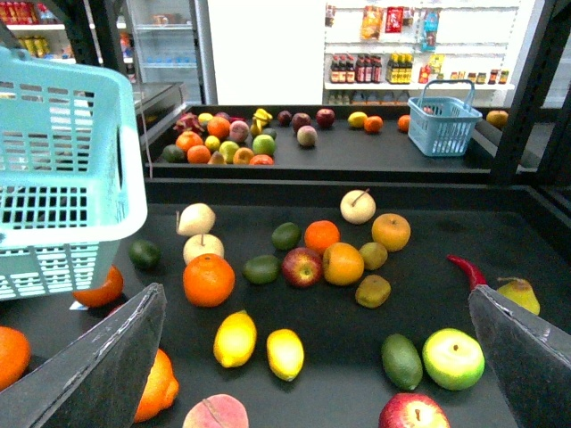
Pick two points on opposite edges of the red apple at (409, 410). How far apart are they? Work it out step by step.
Physical size: about 7.2 cm
Edges: (382, 410), (442, 410)
Size in the image = 442 - 382 = 60 px
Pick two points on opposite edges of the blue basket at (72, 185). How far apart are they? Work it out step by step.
Physical size: about 28.9 cm
Edges: (73, 64), (73, 290)
Size in the image = 290 - 64 = 226 px
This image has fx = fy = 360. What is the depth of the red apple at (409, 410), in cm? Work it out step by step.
Depth = focal length * physical size / size in the image = 360 * 7.2 / 60 = 43.2 cm
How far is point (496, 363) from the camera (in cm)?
9.0
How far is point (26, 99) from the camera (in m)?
0.48
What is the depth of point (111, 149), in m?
0.53
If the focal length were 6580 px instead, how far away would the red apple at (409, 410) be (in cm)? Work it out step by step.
Depth = focal length * physical size / size in the image = 6580 * 7.2 / 60 = 789.6 cm
